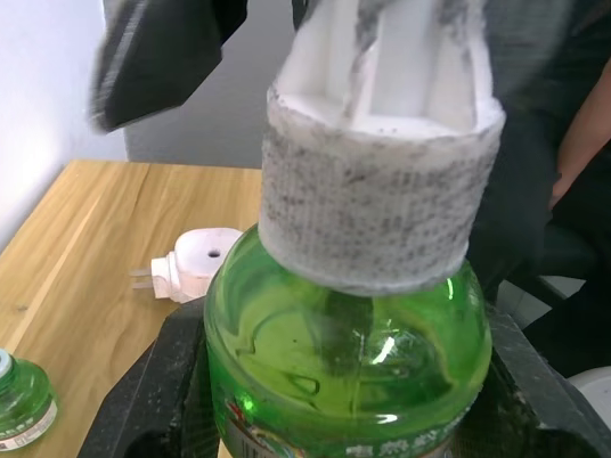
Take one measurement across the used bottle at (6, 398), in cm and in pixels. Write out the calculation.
Physical size ~ 5.5 cm
Endpoints: (4, 451), (9, 353)
Size in pixels = sqrt((9 - 4)**2 + (451 - 353)**2) = 98 px
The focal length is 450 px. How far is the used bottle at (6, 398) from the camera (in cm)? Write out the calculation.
Distance = focal length * physical size / size in pixels = 450 * 5.5 / 98 = 25.3 cm
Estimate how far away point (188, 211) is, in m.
0.431
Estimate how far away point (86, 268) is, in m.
0.360
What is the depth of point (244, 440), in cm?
6.5
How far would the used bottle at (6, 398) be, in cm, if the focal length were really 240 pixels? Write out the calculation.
Distance = focal length * physical size / size in pixels = 240 * 5.5 / 98 = 13.5 cm
